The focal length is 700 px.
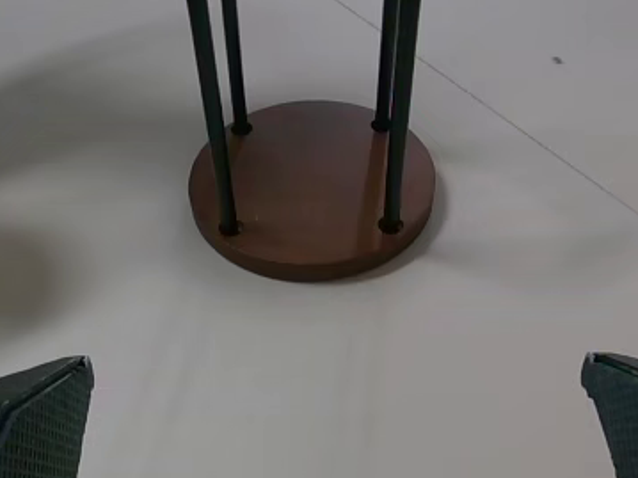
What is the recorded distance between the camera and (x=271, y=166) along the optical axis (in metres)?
0.314

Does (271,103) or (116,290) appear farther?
(271,103)

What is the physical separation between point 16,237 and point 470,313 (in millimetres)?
187

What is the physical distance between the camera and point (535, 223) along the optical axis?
30.2 centimetres

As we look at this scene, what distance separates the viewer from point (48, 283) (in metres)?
0.273

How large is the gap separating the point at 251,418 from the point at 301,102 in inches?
6.71

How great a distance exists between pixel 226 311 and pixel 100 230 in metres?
0.070

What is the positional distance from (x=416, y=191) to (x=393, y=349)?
76 millimetres

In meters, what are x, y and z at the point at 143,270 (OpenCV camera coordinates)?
(-0.071, 0.013, 0.279)

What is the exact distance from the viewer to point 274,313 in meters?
0.266

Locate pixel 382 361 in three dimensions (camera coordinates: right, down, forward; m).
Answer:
(0.023, 0.044, 0.253)

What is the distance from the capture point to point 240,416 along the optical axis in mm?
236

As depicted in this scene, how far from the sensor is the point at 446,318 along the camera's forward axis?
0.267m

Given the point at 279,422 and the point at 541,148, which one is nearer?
the point at 279,422

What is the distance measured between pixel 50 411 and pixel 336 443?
6.32 inches

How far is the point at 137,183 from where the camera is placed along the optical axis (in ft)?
1.024

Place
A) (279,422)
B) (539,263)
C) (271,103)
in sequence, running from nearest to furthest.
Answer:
(279,422)
(539,263)
(271,103)

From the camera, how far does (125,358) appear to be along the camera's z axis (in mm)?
251

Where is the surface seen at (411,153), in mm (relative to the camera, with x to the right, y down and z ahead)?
(40, -37, 320)

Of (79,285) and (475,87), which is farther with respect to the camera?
(475,87)

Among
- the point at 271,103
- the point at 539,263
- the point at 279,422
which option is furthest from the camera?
the point at 271,103

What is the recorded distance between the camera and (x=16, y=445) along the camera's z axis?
70mm

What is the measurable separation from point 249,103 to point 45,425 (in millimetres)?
286
